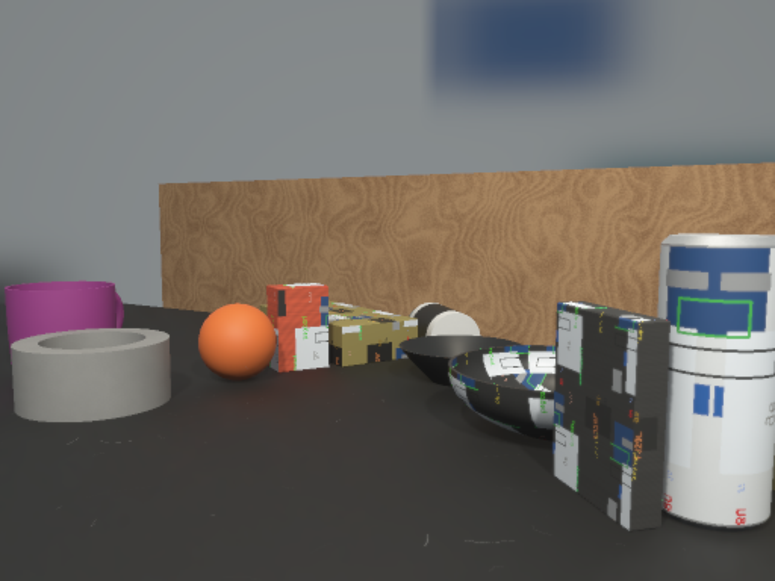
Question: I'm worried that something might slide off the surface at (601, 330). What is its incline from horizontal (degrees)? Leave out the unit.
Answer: 90

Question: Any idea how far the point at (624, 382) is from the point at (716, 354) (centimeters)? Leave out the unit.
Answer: 4.1

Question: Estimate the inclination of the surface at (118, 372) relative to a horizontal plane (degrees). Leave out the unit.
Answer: 90

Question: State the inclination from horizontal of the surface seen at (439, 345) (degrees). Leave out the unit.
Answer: 49

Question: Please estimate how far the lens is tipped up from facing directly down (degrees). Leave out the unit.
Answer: 84

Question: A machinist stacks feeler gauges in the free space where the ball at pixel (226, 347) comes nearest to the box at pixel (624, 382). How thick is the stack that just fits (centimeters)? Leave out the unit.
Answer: 28.2

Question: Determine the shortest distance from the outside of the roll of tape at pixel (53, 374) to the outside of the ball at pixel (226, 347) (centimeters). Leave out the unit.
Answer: 3.0

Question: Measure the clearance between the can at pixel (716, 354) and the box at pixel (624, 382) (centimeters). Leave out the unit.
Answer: 0.8

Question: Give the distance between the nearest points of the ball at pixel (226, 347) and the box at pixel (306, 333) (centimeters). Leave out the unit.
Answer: 0.7

